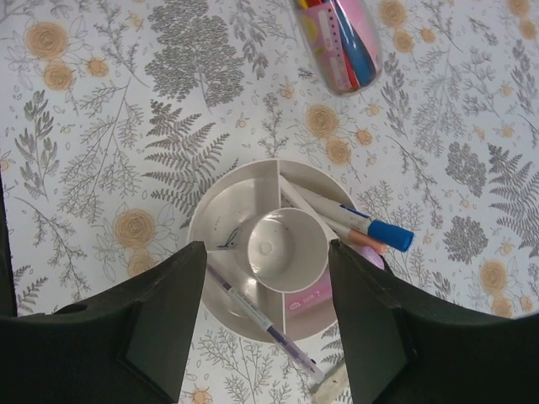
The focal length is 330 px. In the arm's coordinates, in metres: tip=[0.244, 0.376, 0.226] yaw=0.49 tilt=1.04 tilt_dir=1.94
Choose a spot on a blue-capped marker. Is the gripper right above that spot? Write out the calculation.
Blue-capped marker: pixel (370, 229)
Where the gripper would land: (243, 251)
Gap right in the picture ≈ 0.100 m
Gap up in the picture ≈ 0.018 m
Picture right, in the arm's axes = (cos(yaw), sin(yaw)) = (cos(0.49), sin(0.49)) = (0.882, 0.471)
Picture up, in the arm's axes = (-sin(yaw), cos(yaw)) = (-0.471, 0.882)
Move = gap right * picture right + gap up * picture up = 0.100 * (0.882, 0.471) + 0.018 * (-0.471, 0.882) = (0.080, 0.063) m
Goal = tip + move = (0.244, 0.376) + (0.080, 0.063) = (0.324, 0.439) m
Length of the move = sqrt(0.080^2 + 0.063^2) = 0.102 m
Lined up (within 0.02 m)? 0.102 >= 0.02, so no
